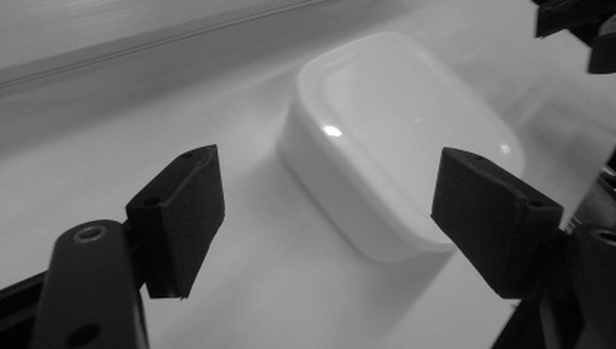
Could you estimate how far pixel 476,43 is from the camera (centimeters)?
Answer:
around 36.3 centimetres
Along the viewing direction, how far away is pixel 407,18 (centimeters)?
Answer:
around 34.0 centimetres
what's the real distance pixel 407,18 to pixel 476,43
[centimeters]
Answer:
around 9.2 centimetres
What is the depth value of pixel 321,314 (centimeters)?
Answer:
around 17.6 centimetres
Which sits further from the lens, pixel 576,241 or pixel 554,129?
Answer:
pixel 554,129
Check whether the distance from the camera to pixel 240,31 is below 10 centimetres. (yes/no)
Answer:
no
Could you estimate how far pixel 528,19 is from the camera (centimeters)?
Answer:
around 43.1 centimetres
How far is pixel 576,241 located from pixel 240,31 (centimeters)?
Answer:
around 25.7 centimetres
